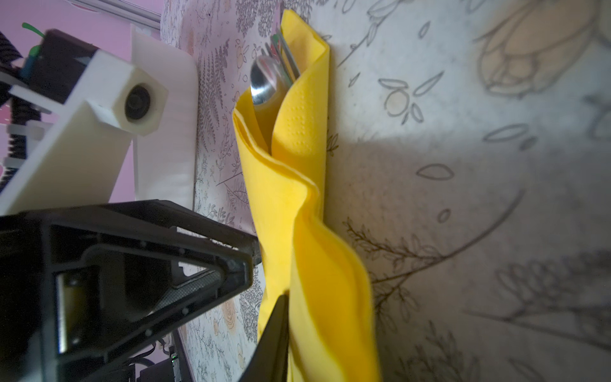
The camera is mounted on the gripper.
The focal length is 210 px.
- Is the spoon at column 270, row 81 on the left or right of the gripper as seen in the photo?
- Left, no doubt.
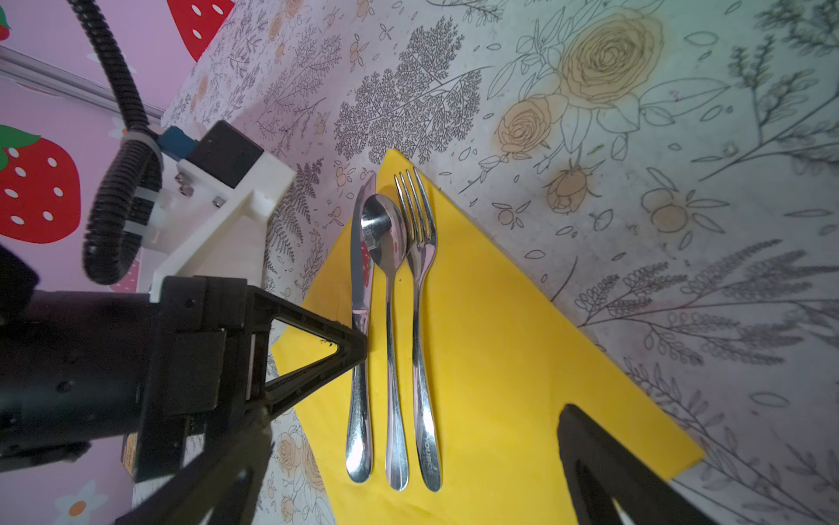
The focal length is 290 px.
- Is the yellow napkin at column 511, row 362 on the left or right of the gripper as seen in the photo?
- Right, no doubt.
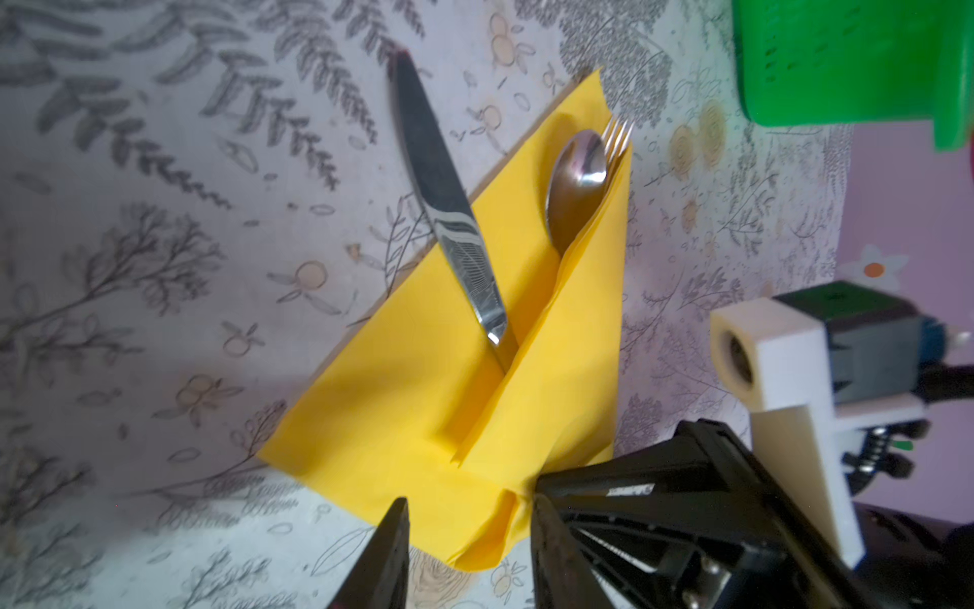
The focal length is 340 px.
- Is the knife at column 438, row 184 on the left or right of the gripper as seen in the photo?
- Left, no doubt.
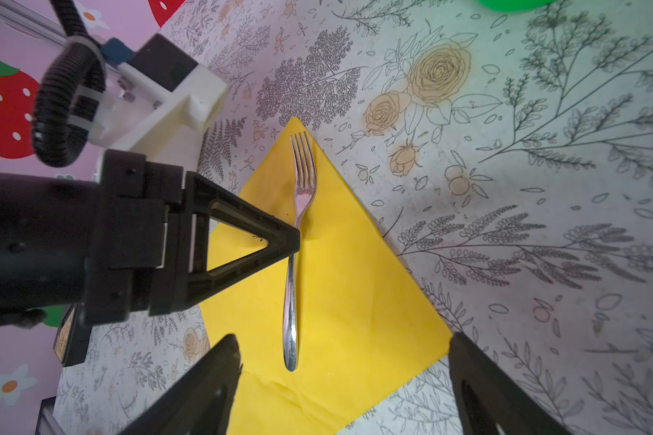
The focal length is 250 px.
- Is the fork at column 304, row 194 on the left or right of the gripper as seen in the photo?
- Left, no doubt.
